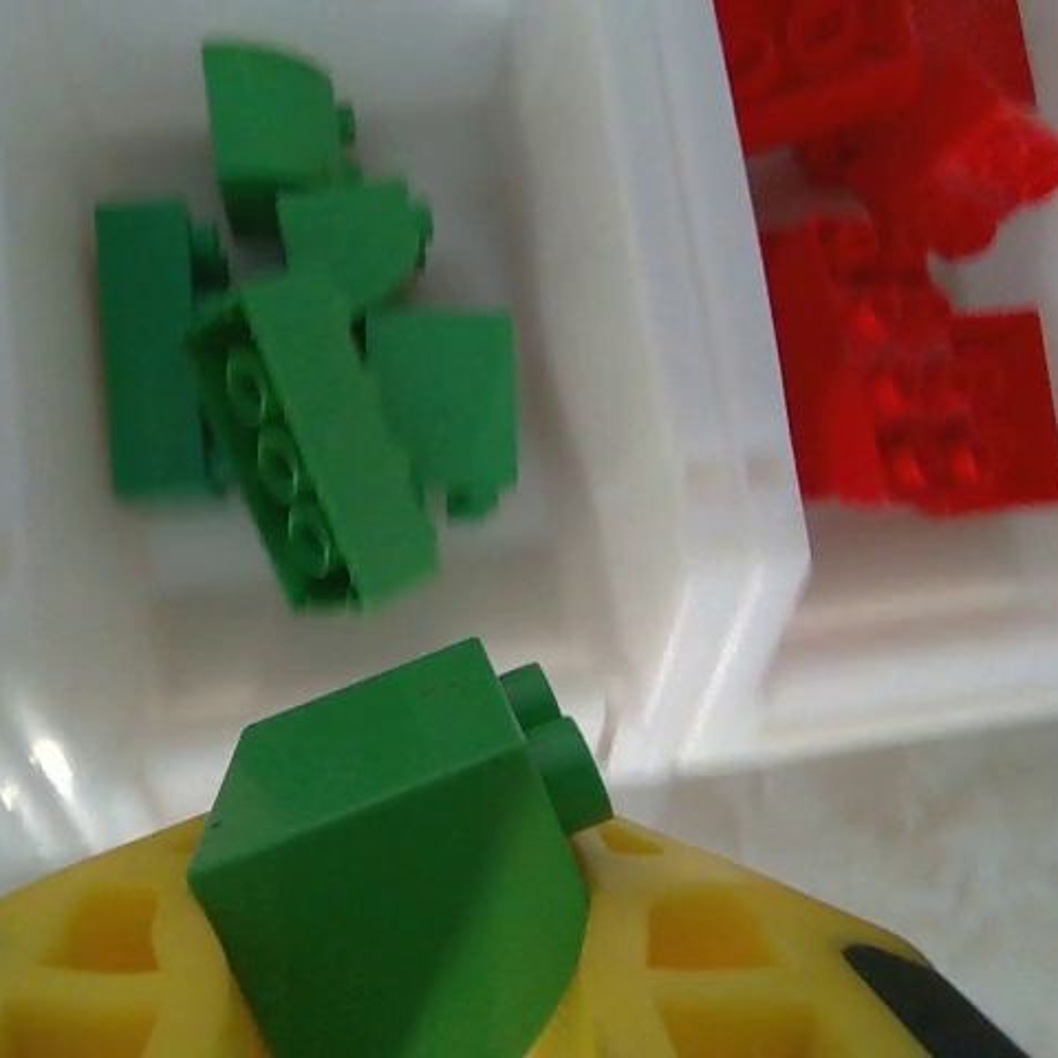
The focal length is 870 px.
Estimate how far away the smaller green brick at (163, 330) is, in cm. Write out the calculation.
Real span ≈ 6.3 cm
Opposite edges: (159, 202), (169, 499)
Apparent span = √((169 - 159)² + (499 - 202)²) = 297 px
Depth = focal length × real span / apparent span = 870 × 6.3 / 297 = 18.5 cm
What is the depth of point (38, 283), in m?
0.143
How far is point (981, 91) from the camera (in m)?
0.180
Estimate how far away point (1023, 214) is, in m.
0.200
